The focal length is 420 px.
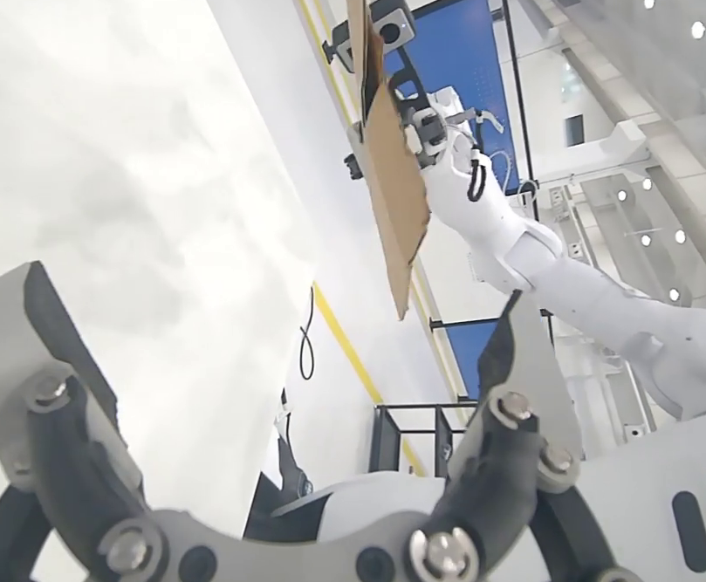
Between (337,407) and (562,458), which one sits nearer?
(562,458)

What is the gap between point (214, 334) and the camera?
0.49m

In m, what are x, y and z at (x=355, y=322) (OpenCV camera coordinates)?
(0.013, 0.194, 2.637)

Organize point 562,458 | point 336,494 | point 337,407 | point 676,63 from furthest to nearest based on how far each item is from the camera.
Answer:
point 676,63, point 337,407, point 336,494, point 562,458

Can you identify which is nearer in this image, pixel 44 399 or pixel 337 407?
pixel 44 399

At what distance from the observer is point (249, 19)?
6.472ft

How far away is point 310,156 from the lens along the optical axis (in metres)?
2.44

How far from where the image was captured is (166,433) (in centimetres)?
39.4

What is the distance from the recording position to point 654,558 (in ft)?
1.31

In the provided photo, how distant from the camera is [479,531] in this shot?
6.8cm

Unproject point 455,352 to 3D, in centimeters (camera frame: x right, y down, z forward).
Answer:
(101.2, 61.8, 438.9)

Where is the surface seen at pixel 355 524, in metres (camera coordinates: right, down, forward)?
(0.004, 0.334, 0.608)

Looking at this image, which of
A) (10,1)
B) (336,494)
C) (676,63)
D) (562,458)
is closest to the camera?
(562,458)

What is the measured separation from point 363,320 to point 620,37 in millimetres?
5677

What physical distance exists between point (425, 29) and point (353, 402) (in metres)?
2.40

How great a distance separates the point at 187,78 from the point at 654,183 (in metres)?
6.61

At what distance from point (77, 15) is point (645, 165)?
6.67 meters

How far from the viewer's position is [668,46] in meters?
5.07

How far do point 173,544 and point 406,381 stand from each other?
3.39 m

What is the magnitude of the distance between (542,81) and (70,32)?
22.077 ft

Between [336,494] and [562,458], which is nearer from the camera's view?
[562,458]

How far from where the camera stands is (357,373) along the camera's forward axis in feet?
8.27

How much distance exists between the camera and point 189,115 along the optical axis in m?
0.49
